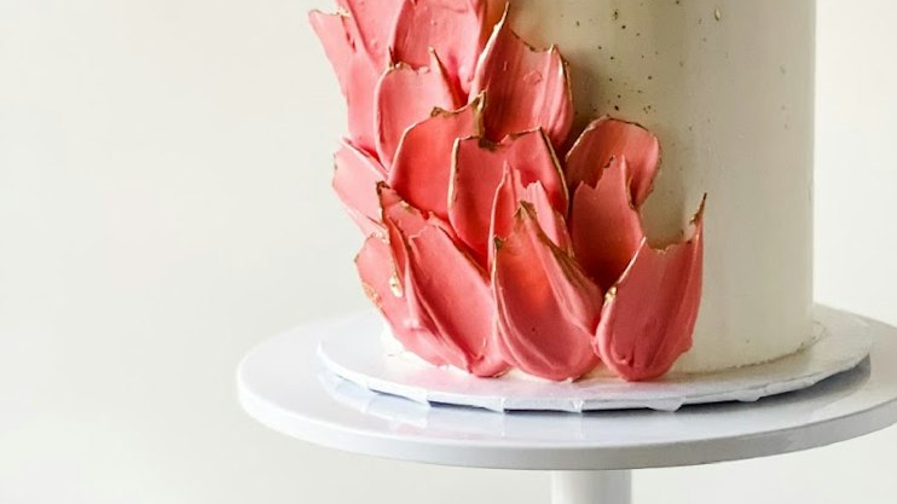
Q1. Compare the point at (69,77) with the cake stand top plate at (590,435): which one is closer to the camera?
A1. cake stand top plate at (590,435)

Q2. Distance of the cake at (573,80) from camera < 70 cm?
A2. No.

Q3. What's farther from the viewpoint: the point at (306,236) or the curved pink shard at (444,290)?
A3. point at (306,236)

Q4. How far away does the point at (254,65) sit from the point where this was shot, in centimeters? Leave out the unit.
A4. 146

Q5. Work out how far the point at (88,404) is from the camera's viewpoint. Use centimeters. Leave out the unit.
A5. 155

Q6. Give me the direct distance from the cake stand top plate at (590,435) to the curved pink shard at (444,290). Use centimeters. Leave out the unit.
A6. 8

